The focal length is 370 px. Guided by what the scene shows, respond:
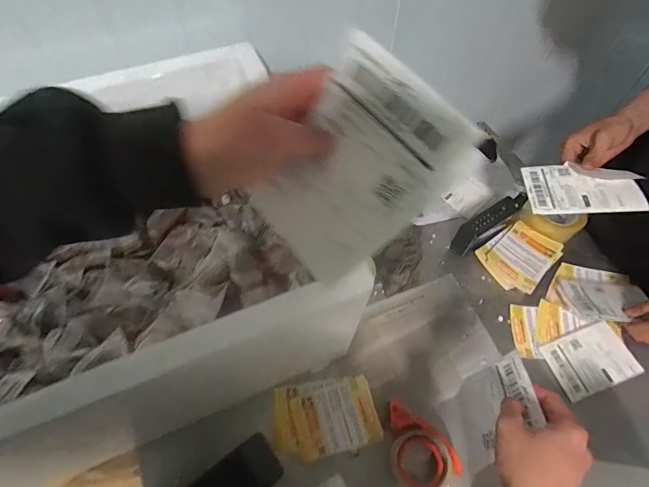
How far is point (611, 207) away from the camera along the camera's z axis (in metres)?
0.57

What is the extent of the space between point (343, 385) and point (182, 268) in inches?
13.53

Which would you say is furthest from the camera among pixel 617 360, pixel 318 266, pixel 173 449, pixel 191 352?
pixel 617 360

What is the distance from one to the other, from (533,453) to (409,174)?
267mm

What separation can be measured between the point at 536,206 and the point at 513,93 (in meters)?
0.49

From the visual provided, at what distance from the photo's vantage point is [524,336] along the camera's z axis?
702 millimetres

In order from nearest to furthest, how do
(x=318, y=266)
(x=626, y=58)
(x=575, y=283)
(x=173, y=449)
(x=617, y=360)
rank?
(x=318, y=266) < (x=173, y=449) < (x=617, y=360) < (x=575, y=283) < (x=626, y=58)

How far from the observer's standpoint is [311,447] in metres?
0.62

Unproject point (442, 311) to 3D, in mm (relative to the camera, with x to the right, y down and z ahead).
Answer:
(233, 135, 731)

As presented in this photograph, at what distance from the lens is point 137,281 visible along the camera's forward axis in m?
0.56

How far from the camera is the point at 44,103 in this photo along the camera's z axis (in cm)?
22.5

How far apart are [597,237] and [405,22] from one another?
0.65 metres

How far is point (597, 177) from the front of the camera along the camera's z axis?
2.000 ft

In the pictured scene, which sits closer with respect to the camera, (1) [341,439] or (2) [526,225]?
(1) [341,439]

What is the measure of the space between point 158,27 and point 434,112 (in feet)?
1.82

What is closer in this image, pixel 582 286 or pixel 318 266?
pixel 318 266

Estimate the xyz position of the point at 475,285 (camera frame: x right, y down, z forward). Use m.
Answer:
(0.306, 0.085, 0.750)

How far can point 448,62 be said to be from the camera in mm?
874

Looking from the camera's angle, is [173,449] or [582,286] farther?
[582,286]

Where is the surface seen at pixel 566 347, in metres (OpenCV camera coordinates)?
(0.444, 0.191, 0.680)

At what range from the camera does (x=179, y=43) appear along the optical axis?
62.2 centimetres

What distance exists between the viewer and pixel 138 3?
1.797ft

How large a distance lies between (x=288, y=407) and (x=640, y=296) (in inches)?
27.24
